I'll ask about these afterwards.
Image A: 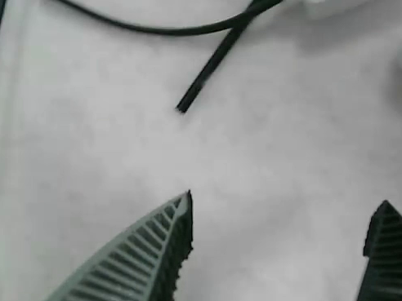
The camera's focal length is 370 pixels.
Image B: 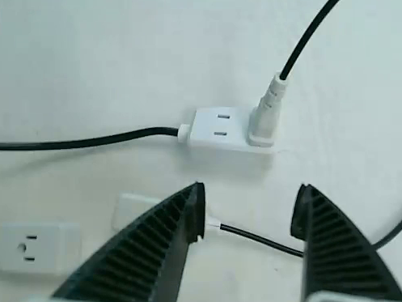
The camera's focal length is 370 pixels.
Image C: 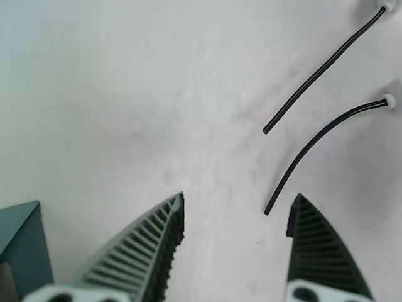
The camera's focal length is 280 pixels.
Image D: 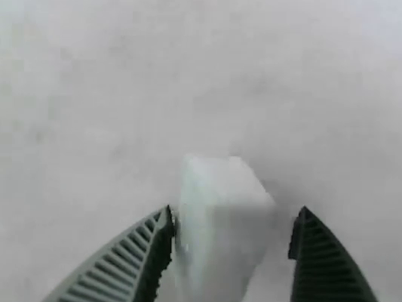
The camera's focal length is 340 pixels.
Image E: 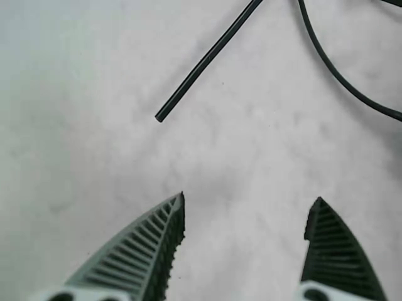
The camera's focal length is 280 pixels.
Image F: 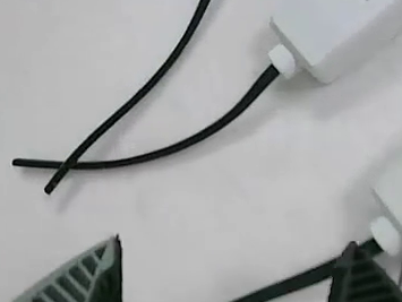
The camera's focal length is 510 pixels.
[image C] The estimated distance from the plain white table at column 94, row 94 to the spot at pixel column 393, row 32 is 23 cm.
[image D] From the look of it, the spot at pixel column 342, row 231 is 13 cm from the camera.
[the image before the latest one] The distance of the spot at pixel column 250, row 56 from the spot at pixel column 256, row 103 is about 3 cm.
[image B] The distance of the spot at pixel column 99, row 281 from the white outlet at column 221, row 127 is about 12 cm.
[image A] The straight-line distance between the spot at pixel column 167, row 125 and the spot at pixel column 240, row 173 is 4 cm.
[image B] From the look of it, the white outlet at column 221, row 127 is 20 cm from the camera.
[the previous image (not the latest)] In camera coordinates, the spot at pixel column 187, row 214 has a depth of 16 cm.
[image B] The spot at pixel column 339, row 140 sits 20 cm from the camera.
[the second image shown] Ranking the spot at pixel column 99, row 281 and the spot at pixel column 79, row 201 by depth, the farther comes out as the spot at pixel column 79, row 201.
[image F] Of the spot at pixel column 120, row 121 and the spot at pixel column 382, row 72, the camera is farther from the spot at pixel column 120, row 121.
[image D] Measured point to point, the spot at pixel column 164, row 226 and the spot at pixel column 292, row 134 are 5 cm apart.
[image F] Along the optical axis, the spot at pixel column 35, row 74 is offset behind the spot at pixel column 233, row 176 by 4 cm.
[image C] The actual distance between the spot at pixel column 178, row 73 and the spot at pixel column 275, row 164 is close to 10 cm.
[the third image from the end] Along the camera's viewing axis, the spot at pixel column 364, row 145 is 11 cm out.
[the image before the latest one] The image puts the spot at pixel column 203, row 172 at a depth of 16 cm.
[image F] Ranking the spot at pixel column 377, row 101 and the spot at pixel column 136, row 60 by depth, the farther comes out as the spot at pixel column 136, row 60.
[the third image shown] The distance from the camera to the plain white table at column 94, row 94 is 23 cm.
